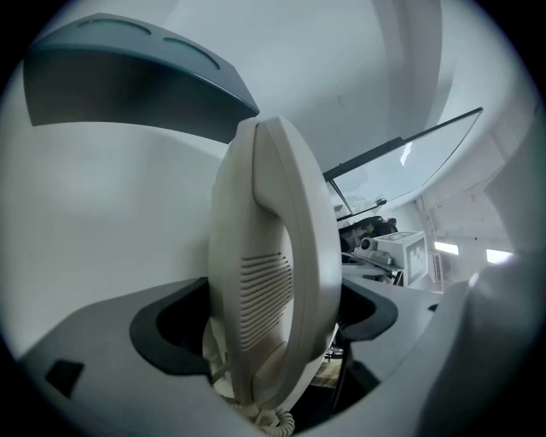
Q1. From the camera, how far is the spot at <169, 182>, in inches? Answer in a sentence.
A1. In camera coordinates, the spot at <169, 182> has a depth of 3.8 in.

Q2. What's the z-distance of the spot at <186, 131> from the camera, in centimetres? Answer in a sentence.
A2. Seen from the camera, the spot at <186, 131> lies at a depth of 12.0 cm.

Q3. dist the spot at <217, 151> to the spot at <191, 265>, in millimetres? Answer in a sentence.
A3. Taking depth into account, the spot at <217, 151> and the spot at <191, 265> are 144 mm apart.

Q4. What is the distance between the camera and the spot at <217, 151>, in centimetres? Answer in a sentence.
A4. From the viewpoint of this photo, the spot at <217, 151> is 15.7 cm away.

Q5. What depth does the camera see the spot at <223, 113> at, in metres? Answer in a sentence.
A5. From where the picture was taken, the spot at <223, 113> is about 0.117 m away.

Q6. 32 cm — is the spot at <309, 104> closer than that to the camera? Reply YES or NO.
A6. NO.

